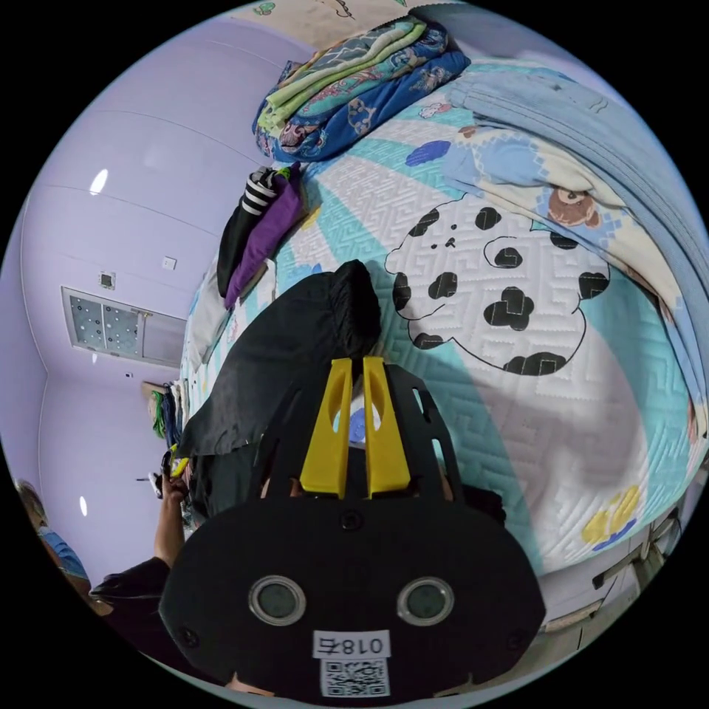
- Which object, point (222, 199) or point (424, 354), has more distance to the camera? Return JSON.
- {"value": "point (222, 199)"}
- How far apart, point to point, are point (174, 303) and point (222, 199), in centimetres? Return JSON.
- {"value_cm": 107.6}
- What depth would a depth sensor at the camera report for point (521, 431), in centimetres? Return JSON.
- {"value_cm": 11.1}
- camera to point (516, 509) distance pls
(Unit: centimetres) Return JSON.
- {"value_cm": 9.8}
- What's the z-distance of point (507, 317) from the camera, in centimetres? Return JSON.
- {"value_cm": 13.6}
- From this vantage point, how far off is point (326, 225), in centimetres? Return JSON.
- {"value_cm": 33.0}
